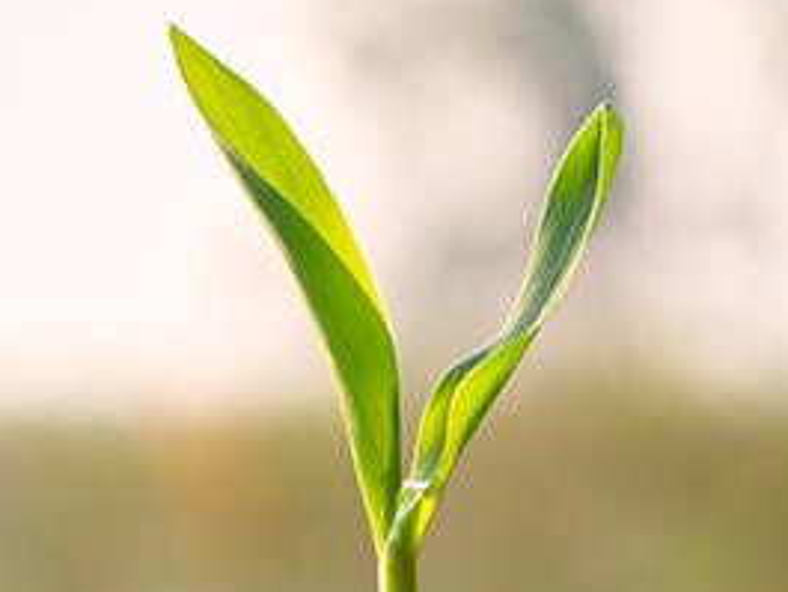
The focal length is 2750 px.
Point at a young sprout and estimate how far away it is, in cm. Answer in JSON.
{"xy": [379, 349], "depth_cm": 37.9}
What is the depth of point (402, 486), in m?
0.385
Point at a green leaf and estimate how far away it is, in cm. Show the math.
Pixel: (313, 266)
Opposite edges: (176, 28), (385, 533)
Size in the image = √((385 − 176)² + (533 − 28)²) = 547 px
Real size ≈ 7.5 cm
Depth = focal length × real size / size in the image = 2750 × 7.5 / 547 = 37.7 cm
